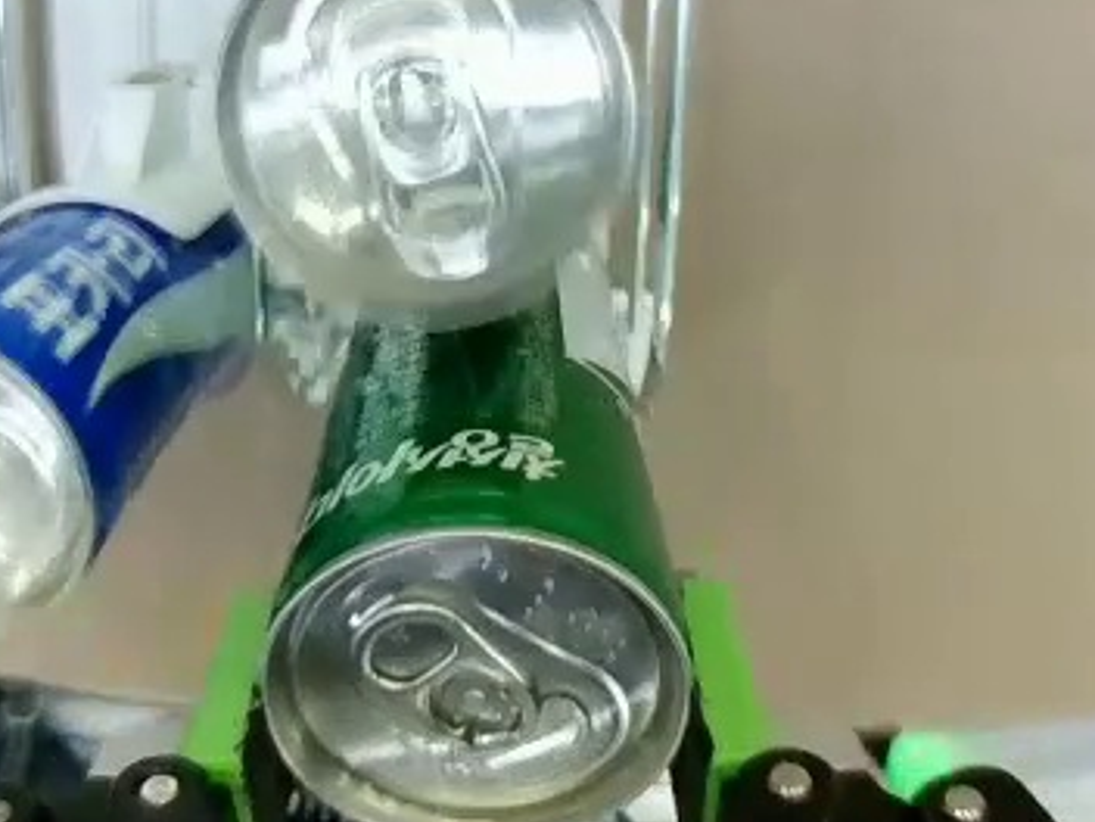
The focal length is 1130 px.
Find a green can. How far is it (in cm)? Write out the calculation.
Location: (480, 661)
Edge pixels: (277, 609), (666, 556)
Size in the image = √((666 - 277)² + (609 - 556)²) = 393 px
True size ≈ 4.1 cm
Depth = focal length × true size / size in the image = 1130 × 4.1 / 393 = 11.8 cm
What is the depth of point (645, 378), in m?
0.29
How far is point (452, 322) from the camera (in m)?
0.14
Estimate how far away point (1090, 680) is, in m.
0.32
